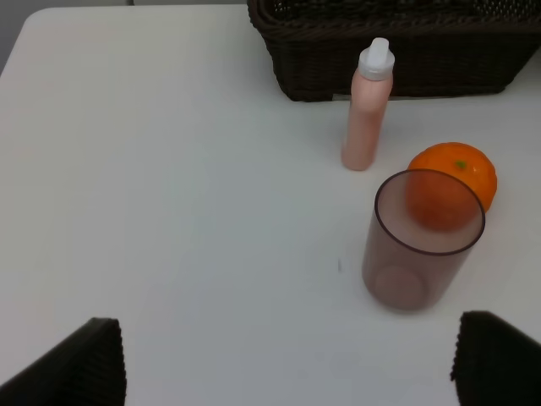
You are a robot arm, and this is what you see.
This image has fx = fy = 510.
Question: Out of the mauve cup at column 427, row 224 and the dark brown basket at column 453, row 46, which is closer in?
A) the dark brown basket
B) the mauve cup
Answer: B

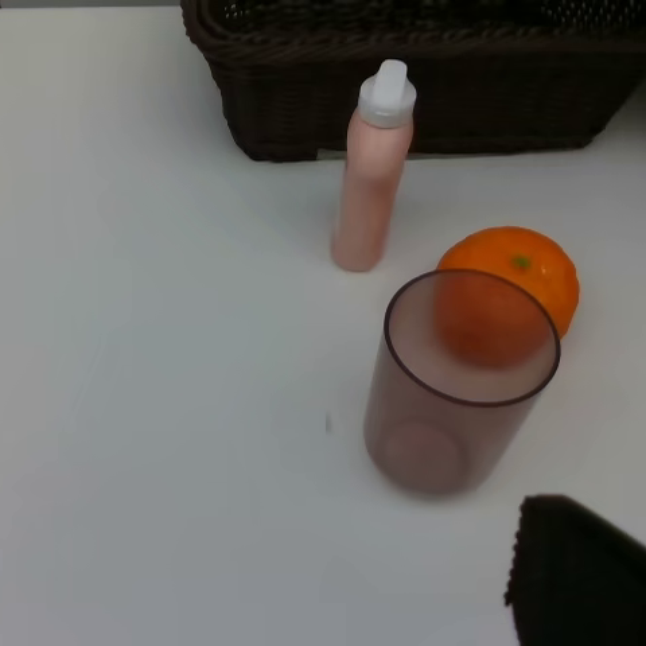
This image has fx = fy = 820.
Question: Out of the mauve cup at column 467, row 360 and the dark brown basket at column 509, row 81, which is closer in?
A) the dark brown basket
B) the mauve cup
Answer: B

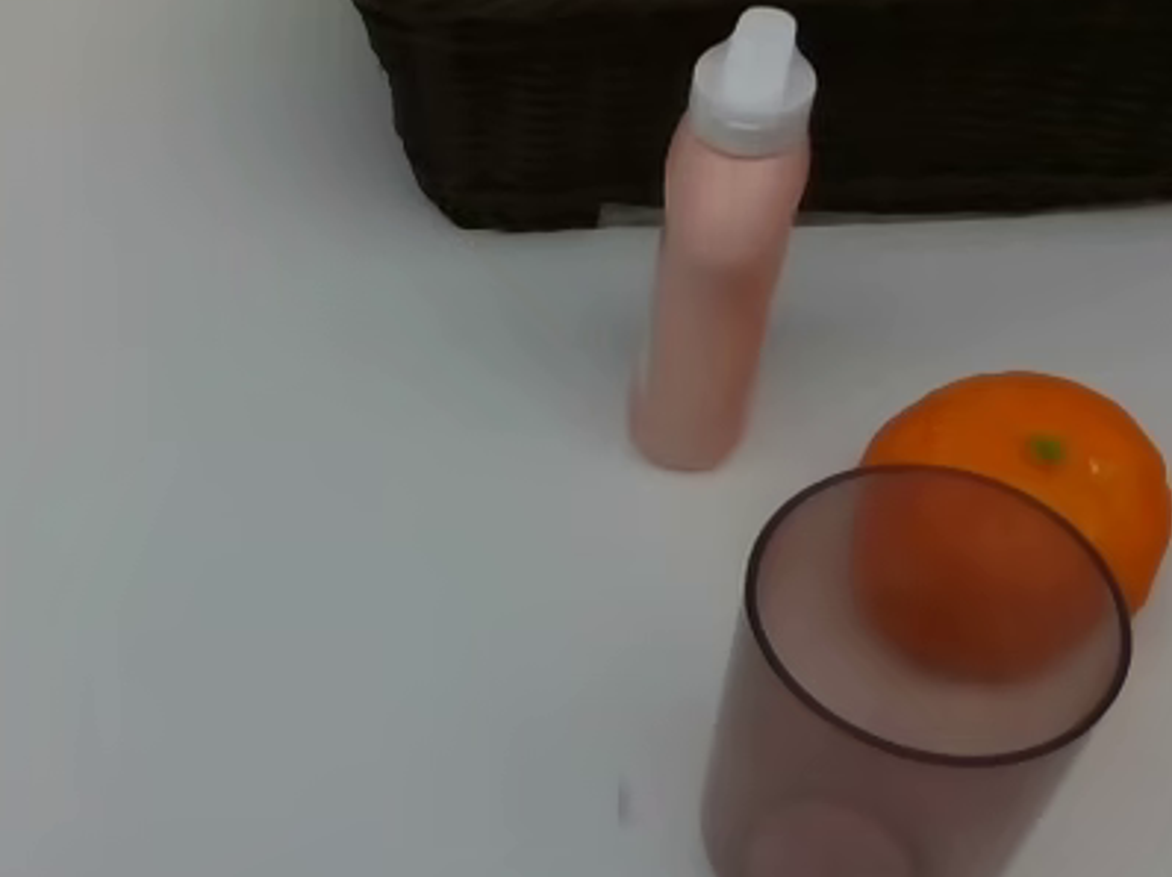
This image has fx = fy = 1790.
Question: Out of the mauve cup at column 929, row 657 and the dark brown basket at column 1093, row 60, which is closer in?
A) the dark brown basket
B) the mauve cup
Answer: B

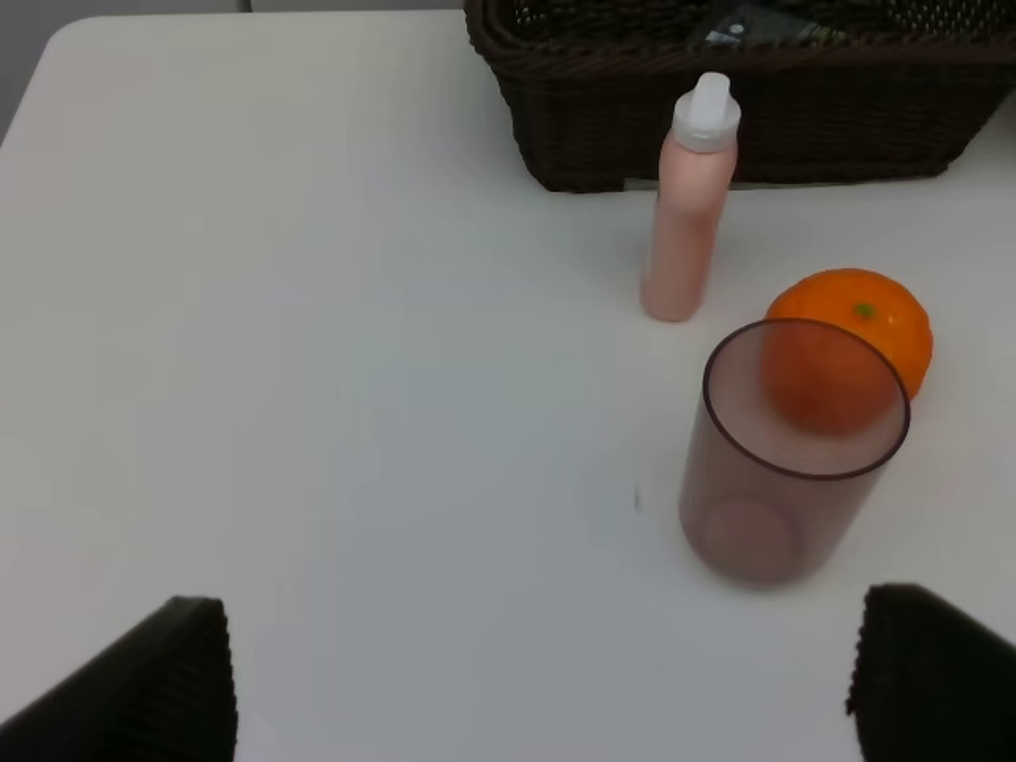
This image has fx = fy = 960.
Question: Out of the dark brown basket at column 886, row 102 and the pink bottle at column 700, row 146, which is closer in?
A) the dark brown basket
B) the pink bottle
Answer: B

